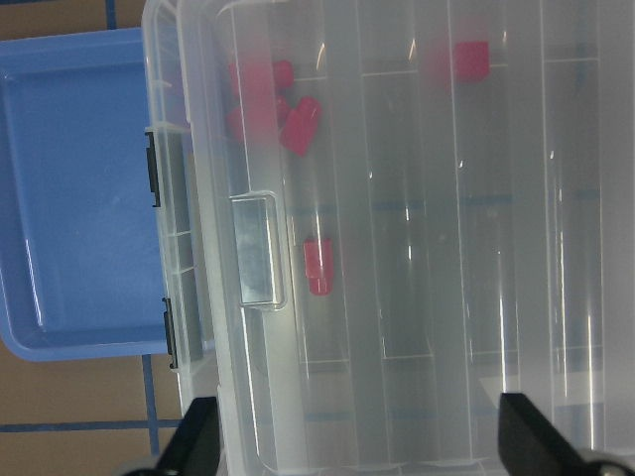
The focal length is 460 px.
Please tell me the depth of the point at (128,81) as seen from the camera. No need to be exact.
About 18 inches.

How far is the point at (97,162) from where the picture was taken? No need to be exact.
Depth: 19 inches.

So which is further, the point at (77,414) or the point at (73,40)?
The point at (77,414).

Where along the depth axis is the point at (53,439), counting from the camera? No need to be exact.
It's roughly 21 inches from the lens.

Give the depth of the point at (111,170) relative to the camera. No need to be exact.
Approximately 19 inches.

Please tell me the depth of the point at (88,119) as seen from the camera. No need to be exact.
Looks like 19 inches.

